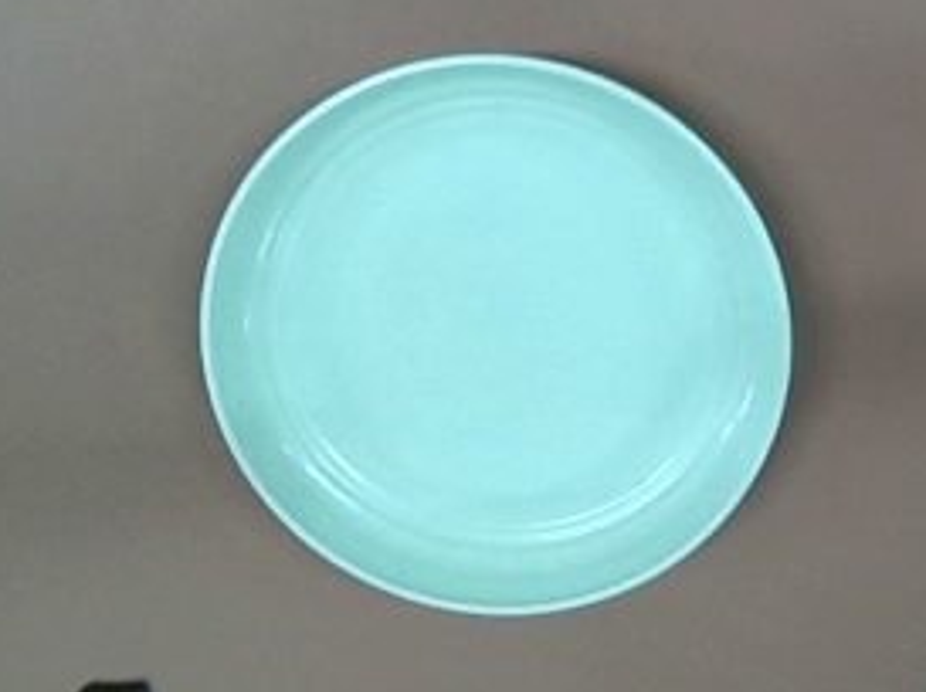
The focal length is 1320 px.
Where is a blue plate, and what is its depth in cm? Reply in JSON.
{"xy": [500, 303], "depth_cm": 45.9}
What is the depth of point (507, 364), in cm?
46.4
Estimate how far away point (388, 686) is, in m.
0.506
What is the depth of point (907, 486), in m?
0.477
